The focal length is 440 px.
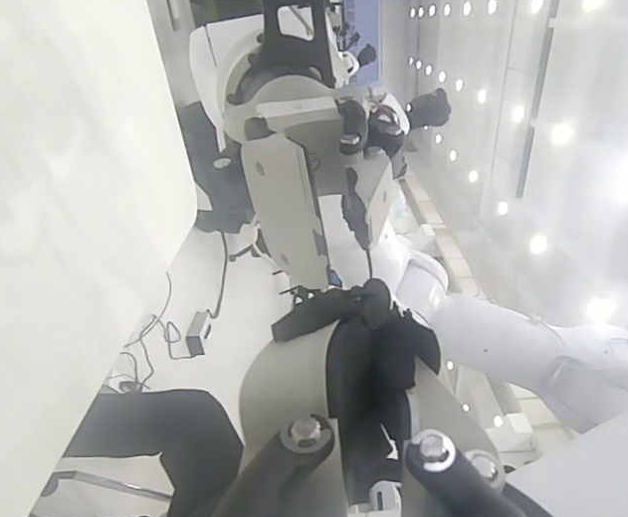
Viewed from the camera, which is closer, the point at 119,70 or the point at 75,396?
the point at 75,396

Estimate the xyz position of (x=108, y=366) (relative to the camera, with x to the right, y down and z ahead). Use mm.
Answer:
(-179, 102, 419)

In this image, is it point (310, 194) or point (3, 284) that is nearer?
point (310, 194)

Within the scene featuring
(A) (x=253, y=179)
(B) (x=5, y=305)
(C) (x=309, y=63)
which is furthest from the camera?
(B) (x=5, y=305)

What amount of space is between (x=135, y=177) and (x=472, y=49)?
23.128 ft

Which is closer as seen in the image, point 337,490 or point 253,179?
point 337,490

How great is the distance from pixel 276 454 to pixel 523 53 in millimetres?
6979

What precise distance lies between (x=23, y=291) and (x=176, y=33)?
102.33 inches

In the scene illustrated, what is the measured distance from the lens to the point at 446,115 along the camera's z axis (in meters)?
2.493

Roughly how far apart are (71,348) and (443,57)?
7213 mm

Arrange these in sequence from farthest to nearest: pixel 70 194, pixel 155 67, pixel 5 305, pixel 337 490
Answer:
pixel 155 67
pixel 70 194
pixel 5 305
pixel 337 490

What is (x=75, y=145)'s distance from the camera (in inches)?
16.77

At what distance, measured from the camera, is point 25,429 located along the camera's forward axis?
310mm

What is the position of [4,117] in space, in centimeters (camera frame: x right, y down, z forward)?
(-19.8, -8.5, 35.0)

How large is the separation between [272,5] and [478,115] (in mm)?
7010

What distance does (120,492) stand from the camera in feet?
4.501

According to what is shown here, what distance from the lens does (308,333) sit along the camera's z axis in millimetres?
128

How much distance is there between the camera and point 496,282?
618.3cm

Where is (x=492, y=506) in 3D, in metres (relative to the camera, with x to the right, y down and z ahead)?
(0.031, 0.043, 0.067)

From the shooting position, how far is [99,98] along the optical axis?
18.86 inches

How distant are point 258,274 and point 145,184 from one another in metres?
3.344

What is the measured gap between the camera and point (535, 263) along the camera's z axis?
5.788m

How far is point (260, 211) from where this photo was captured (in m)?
0.197
